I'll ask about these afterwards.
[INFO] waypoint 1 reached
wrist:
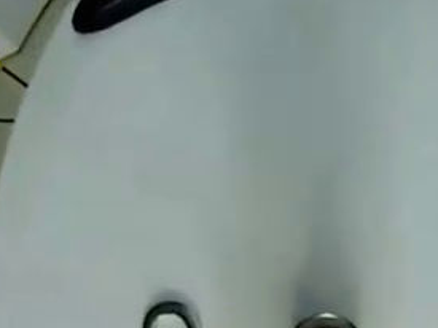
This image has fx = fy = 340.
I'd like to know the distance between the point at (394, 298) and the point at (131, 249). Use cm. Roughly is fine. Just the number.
15
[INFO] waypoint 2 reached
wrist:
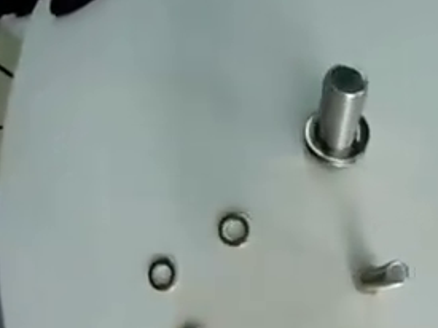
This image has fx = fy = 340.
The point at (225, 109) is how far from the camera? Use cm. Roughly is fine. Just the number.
22
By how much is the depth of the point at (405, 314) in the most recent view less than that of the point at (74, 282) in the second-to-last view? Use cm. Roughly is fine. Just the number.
5
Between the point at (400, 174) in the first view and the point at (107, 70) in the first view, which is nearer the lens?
point at (400, 174) in the first view
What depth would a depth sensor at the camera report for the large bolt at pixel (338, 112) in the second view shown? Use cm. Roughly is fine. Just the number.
14
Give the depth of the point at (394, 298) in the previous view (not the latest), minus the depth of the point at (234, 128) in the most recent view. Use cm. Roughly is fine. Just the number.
-7
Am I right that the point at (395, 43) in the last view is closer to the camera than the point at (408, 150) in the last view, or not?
No.
